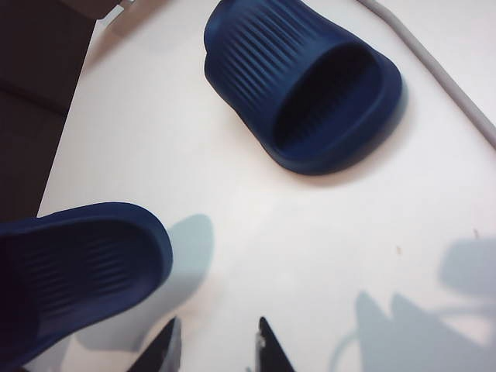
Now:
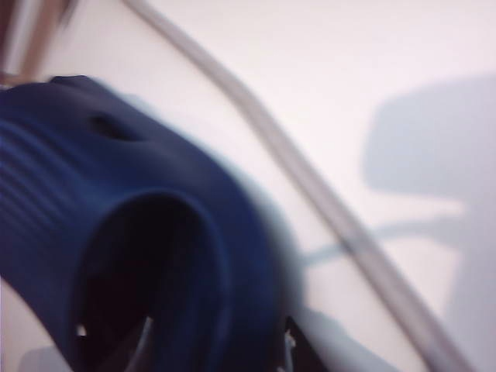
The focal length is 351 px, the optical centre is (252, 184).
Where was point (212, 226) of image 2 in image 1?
[379, 59]
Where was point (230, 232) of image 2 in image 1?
[385, 64]
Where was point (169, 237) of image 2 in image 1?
[347, 67]
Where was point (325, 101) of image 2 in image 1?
[437, 24]
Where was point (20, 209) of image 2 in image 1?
[286, 33]
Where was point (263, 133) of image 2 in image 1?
[396, 38]
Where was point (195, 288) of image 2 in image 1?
[362, 84]
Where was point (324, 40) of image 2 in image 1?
out of view
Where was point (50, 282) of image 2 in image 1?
[292, 68]
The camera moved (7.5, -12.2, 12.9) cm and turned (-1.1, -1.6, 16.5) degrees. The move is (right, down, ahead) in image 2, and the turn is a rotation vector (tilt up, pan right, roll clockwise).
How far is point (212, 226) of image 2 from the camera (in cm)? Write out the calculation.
In image 1: (379, 59)
Lens distortion: small
Without the rotation = (379, 59) rotated by (1.1, 1.6, -16.5) degrees = (349, 17)
Disparity in y = 17 − 226 = -209 px
Pixels from centre = 17 − 184 = -167 px
Depth = (focal length × move down − pixels from centre × move ahead) ÷ disparity = (351 × (-12.2) − (-167) × 12.9) ÷ (-209) = (-4282.2 − (-2154.3)) ÷ (-209) = -2127.9 ÷ (-209) = 10.2 cm
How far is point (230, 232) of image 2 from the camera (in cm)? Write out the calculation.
In image 1: (385, 64)
Lens distortion: small
Without the rotation = (385, 64) rotated by (1.1, 1.6, -16.5) degrees = (356, 20)
Disparity in y = 20 − 232 = -212 px
Pixels from centre = 20 − 184 = -164 px
Depth = (focal length × move down − pixels from centre × move ahead) ÷ disparity = (351 × (-12.2) − (-164) × 12.9) ÷ (-212) = (-4282.2 − (-2115.6)) ÷ (-212) = -2166.6 ÷ (-212) = 10.2 cm
